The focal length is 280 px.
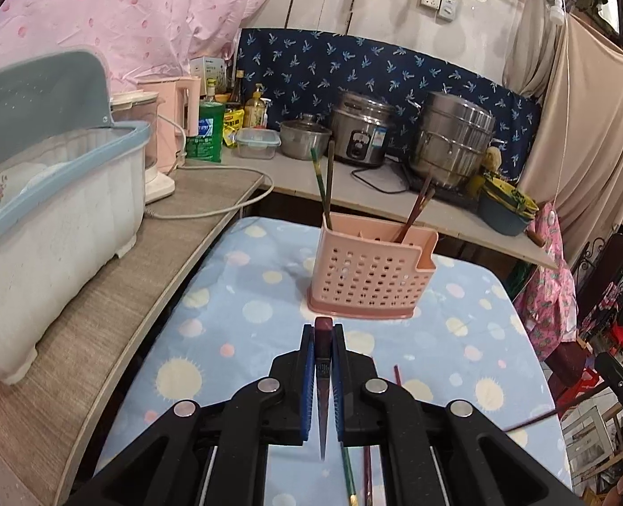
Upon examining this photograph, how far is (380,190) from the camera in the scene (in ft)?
2.682

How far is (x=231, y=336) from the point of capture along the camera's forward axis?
0.363 m

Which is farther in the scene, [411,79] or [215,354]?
[411,79]

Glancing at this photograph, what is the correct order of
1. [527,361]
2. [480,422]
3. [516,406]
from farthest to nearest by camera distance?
[527,361]
[516,406]
[480,422]

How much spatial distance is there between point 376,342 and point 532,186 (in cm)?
118.8

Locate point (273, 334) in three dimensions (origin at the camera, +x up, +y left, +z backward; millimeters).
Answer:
(-116, 55, -380)

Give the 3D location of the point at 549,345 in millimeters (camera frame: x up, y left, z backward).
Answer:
(-384, -1005, -783)

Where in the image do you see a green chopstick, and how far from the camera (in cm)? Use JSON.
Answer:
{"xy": [350, 484], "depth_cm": 21.8}

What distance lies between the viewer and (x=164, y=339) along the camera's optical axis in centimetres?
33.2

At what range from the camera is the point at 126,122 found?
1.065ft

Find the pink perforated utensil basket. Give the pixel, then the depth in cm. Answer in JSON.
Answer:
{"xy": [369, 279], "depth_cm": 38.8}

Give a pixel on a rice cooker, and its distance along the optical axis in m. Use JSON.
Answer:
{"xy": [362, 134], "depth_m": 0.882}

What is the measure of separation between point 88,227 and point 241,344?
0.835 ft

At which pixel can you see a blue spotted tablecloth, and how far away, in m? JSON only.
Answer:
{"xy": [242, 328], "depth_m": 0.378}

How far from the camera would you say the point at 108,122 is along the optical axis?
1.050 feet

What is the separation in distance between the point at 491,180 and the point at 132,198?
1.004m

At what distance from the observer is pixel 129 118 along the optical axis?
0.393 meters

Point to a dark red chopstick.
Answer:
(323, 399)

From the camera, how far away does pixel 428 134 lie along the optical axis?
2.633ft

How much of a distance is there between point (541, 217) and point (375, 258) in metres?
1.145

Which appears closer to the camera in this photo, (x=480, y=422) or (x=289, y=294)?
(x=480, y=422)

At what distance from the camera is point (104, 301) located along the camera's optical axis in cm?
28.3
